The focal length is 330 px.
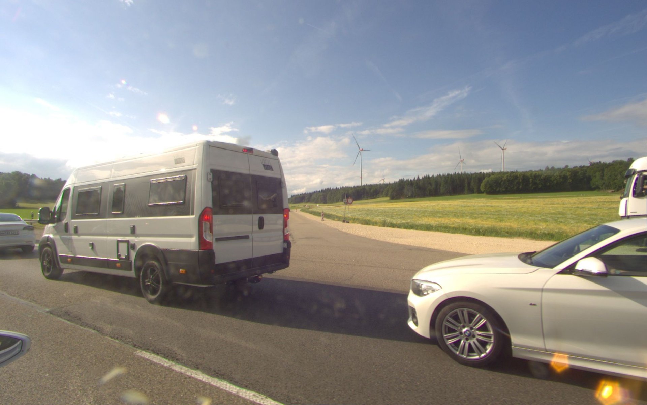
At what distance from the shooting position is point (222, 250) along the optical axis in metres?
4.89

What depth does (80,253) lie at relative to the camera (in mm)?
6643

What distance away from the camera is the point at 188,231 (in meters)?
4.87

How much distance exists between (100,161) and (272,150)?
346 cm

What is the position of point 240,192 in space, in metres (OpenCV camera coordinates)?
(-1.76, -0.33, 6.98)

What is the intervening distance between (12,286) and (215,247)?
5.09m

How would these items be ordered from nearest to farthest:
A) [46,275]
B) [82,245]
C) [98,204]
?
[82,245], [98,204], [46,275]

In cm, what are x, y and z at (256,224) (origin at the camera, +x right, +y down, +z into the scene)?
(-112, 25, 548)

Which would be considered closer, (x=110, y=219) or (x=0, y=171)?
(x=110, y=219)

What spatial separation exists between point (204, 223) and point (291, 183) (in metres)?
1.93

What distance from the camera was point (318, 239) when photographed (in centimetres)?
1760

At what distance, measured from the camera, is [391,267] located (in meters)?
8.89

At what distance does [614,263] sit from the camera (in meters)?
2.58

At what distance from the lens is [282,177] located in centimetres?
614

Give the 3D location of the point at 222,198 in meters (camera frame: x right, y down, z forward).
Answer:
(-1.51, -0.15, 4.94)

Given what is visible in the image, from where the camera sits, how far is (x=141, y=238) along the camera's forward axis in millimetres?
5516

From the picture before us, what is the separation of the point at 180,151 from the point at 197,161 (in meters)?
0.52

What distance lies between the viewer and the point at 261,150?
574 centimetres

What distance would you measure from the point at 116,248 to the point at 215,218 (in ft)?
8.34

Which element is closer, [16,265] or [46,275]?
[46,275]

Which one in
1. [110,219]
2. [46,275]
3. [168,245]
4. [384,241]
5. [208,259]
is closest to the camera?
[208,259]

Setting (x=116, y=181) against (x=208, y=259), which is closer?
(x=208, y=259)

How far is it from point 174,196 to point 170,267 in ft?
3.78
